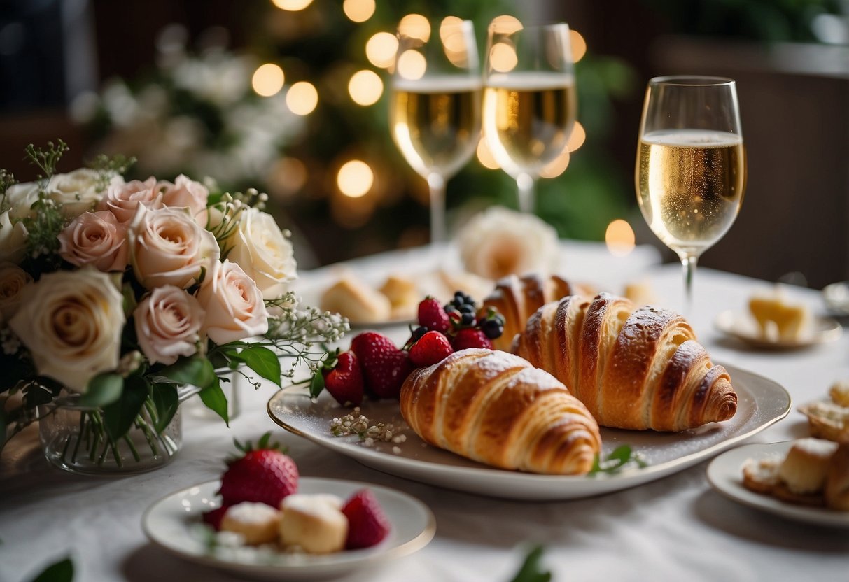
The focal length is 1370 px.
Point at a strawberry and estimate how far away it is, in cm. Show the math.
Position in the image: (259, 475)
Edges: (218, 490), (295, 465)
Apparent span = sqrt((295 - 218)**2 + (490 - 465)**2) = 81 px
Physical span ~ 4.7 cm
Distance = focal length * physical span / apparent span = 1370 * 4.7 / 81 = 79.5 cm
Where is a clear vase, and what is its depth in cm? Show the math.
Position in the image: (94, 445)
Edges: (40, 436), (180, 443)
Apparent span = sqrt((180 - 40)**2 + (443 - 436)**2) = 140 px
Physical span ~ 9.2 cm
Distance = focal length * physical span / apparent span = 1370 * 9.2 / 140 = 90.0 cm
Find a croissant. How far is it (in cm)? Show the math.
Position in the image: (628, 362)
Edges: (528, 322), (735, 408)
Apparent span = sqrt((735 - 528)**2 + (408 - 322)**2) = 224 px
Physical span ~ 14.6 cm
Distance = focal length * physical span / apparent span = 1370 * 14.6 / 224 = 89.3 cm
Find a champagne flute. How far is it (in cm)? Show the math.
Position in the image: (690, 164)
Edges: (686, 310), (692, 76)
Apparent span = sqrt((692 - 686)**2 + (310 - 76)**2) = 234 px
Physical span ~ 16.5 cm
Distance = focal length * physical span / apparent span = 1370 * 16.5 / 234 = 96.6 cm
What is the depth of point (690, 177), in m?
0.958
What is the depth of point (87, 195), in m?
0.914
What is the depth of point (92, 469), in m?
0.887
